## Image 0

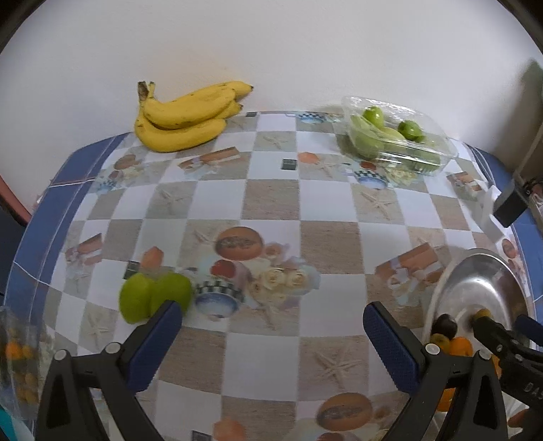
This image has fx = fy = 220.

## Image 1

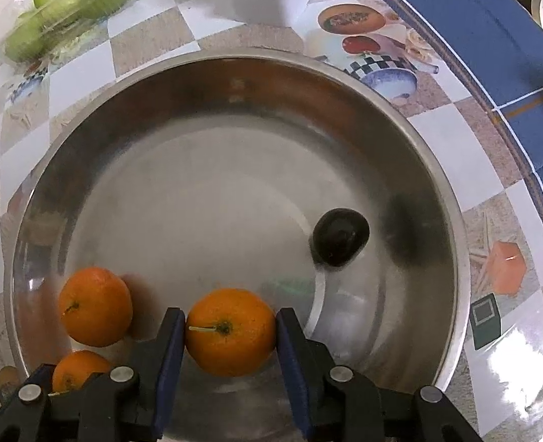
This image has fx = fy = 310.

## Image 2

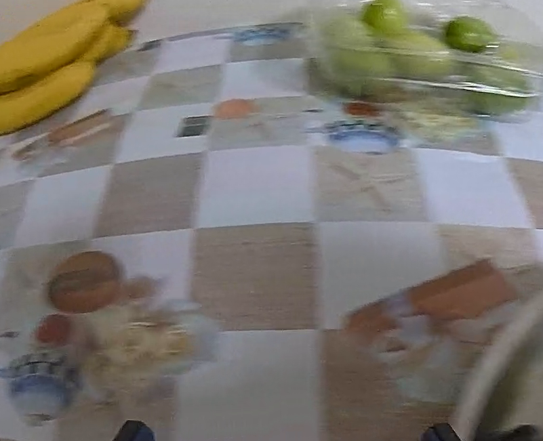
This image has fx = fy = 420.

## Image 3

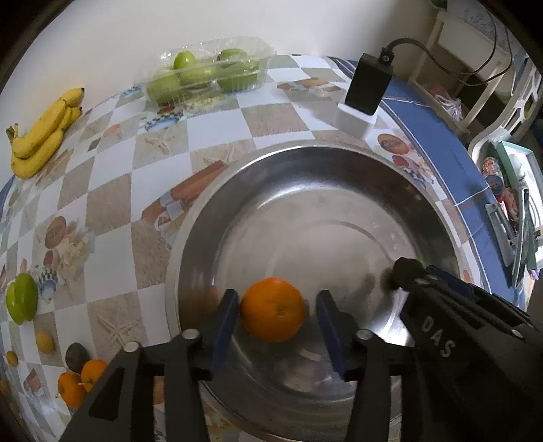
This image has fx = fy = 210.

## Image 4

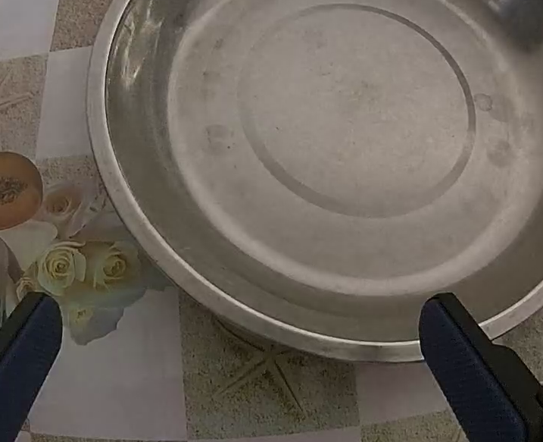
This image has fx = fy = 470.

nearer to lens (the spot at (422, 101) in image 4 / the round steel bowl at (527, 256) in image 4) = The round steel bowl at (527, 256) in image 4.
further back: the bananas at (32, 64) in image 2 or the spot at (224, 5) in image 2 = The spot at (224, 5) in image 2.
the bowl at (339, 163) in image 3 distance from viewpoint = 17.0 cm.
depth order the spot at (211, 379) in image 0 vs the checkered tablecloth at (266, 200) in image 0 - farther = The checkered tablecloth at (266, 200) in image 0.
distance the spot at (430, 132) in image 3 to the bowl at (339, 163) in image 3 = 26.4 cm.
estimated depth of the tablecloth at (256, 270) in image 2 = 21.3 cm.
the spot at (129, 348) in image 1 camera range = 14.2 cm.
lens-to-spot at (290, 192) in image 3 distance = 17.4 cm.
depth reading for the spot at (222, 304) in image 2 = 20.3 cm.
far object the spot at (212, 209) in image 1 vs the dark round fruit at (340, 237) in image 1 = The spot at (212, 209) in image 1.
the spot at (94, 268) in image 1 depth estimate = 13.3 cm.
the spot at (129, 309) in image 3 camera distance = 13.2 cm.
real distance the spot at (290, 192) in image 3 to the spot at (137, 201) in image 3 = 14.4 cm.
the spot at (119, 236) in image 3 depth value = 15.1 cm.
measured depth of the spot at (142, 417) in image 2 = 17.1 cm.
